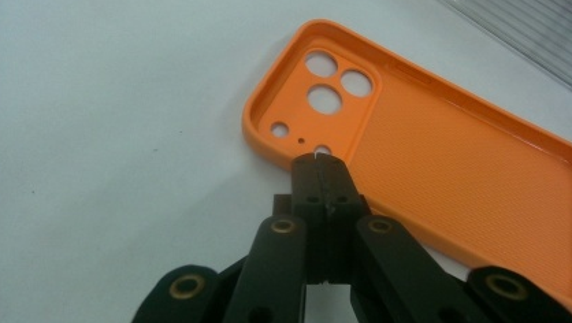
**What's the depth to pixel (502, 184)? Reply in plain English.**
The camera is 0.122 m from pixel (502, 184).

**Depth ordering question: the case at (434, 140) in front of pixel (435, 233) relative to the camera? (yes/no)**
no

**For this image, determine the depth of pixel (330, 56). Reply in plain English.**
Depth: 0.148 m.

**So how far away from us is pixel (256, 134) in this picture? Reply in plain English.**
0.115 m, roughly.

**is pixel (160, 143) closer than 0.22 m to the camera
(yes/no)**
yes

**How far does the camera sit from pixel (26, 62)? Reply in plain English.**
That's 0.125 m.

